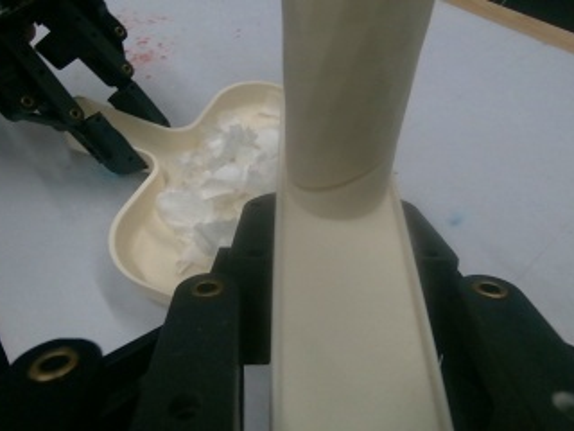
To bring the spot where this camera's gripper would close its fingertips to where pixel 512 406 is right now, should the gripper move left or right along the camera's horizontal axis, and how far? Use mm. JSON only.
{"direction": "right", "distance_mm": 18}

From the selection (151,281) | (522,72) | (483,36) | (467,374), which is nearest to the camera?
(467,374)

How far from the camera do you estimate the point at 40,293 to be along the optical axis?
19.8 cm

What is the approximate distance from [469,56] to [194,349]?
0.39 m

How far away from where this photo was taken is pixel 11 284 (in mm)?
201

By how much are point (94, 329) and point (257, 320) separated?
142 millimetres

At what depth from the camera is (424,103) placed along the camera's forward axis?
0.31 meters

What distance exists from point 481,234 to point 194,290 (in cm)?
20.1

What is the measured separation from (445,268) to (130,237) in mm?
172

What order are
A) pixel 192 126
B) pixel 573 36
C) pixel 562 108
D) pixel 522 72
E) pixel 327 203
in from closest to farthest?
pixel 327 203 < pixel 192 126 < pixel 562 108 < pixel 522 72 < pixel 573 36

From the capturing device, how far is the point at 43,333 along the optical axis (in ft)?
0.60

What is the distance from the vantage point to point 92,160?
0.856 feet

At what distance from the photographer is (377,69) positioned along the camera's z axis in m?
0.07

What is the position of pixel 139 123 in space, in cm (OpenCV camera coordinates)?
(-9.1, -5.7, 24.3)

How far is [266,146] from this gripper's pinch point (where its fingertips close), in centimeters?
15.2

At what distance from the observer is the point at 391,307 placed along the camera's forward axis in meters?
0.07

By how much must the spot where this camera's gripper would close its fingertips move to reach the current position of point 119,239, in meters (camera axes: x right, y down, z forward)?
(-0.096, 0.006, 0.087)

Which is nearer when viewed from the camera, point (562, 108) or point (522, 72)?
point (562, 108)

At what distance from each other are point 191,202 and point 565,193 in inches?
9.35

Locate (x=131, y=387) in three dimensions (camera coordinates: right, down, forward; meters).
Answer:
(-0.026, 0.029, 0.066)

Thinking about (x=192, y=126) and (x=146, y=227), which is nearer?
(x=146, y=227)

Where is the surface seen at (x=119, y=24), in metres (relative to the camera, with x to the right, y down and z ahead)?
(-0.101, -0.116, 0.236)

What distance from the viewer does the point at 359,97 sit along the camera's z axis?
7.2 cm

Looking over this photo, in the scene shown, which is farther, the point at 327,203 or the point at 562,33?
the point at 562,33

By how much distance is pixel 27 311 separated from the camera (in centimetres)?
19.1

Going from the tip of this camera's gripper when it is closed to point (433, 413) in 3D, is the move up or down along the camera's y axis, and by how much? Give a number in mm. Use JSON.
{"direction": "down", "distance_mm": 25}

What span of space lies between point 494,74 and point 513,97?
36 millimetres
